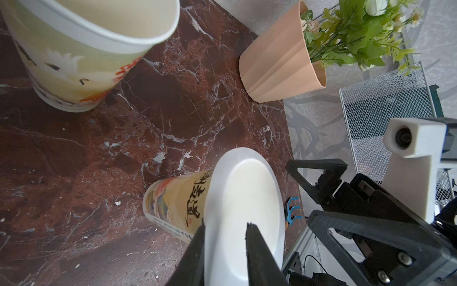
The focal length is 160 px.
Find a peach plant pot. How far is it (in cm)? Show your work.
Location: (278, 73)
Edge pixels: (238, 65), (306, 46)
Apparent size = sqrt((306 - 238)**2 + (65 - 46)**2) = 71 px
True size ~ 18.1 cm
Depth = focal length * true size / apparent size = 160 * 18.1 / 71 = 40.8 cm
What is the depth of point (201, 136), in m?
0.327
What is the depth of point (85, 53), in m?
0.090
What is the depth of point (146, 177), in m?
0.237
